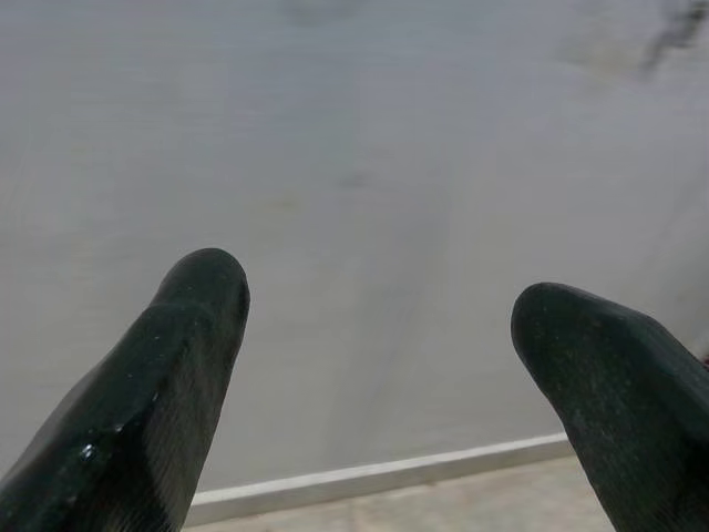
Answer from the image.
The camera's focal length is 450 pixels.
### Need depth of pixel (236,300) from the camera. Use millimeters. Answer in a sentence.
The depth of pixel (236,300) is 93 millimeters.

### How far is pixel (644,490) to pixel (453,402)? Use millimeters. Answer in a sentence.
Pixel (644,490) and pixel (453,402) are 745 millimeters apart.

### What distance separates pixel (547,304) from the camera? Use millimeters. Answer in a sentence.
In camera coordinates, pixel (547,304) has a depth of 93 millimeters.

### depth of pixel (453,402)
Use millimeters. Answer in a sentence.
Pixel (453,402) appears at a camera distance of 770 millimeters.

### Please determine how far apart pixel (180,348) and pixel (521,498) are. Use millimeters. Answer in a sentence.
The Euclidean distance from pixel (180,348) to pixel (521,498) measures 1046 millimeters.

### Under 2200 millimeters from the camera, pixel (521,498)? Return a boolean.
True

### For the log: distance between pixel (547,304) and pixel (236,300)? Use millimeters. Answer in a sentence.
Between pixel (547,304) and pixel (236,300), the distance is 64 millimeters.

